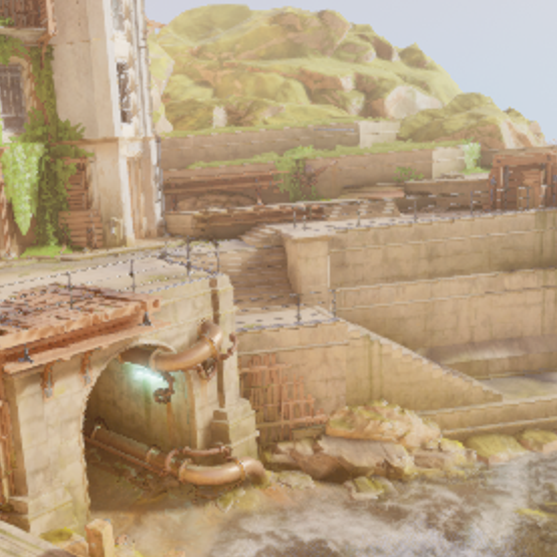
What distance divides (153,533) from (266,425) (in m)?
5.10

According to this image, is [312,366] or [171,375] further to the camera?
[312,366]

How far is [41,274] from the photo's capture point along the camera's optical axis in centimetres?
2127

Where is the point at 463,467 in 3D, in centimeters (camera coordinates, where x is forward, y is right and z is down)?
(2181, 553, 594)

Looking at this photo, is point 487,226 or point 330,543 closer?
point 330,543

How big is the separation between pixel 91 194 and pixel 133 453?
37.7ft

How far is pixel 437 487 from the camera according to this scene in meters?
20.8

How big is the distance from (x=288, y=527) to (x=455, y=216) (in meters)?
14.3

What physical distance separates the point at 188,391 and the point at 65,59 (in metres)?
15.1

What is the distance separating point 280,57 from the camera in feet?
137

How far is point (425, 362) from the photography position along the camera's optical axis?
22.4 metres

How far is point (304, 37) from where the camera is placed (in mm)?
42264

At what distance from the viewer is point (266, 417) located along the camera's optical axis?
21.0m

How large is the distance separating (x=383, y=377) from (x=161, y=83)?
967 inches

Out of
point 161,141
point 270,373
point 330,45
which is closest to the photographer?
point 270,373

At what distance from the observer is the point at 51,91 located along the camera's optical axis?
2514 centimetres

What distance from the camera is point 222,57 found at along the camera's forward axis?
137 feet

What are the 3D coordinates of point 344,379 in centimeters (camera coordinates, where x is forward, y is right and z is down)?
(2156, 193, 324)

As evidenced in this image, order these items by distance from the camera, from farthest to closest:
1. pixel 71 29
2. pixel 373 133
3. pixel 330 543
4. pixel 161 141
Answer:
pixel 373 133 > pixel 161 141 > pixel 71 29 > pixel 330 543

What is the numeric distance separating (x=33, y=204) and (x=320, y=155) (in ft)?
45.1

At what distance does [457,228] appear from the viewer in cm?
2518

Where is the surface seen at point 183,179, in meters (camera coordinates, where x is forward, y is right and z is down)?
(29.77, -4.53, -4.59)

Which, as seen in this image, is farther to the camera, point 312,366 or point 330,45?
point 330,45
